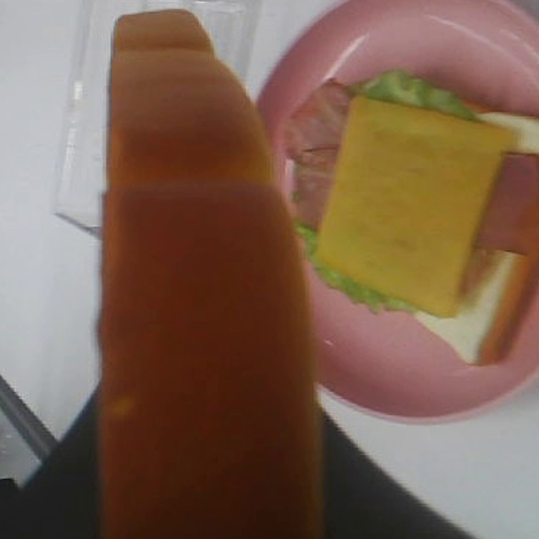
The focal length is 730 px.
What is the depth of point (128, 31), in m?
0.14
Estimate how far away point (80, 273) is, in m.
0.65
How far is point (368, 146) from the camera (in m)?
0.35
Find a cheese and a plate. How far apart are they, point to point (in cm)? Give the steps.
Cheese: at (416, 170), depth: about 33.6 cm
Plate: at (452, 33), depth: about 35.1 cm
Difference in the image plane: about 6.9 cm
Depth difference = 35.1 - 33.6 = 1.5 cm
Straight-line distance = sqrt(difference in the image plane^2 + depth difference^2) = sqrt(6.9^2 + 1.5^2) = 7.1 cm
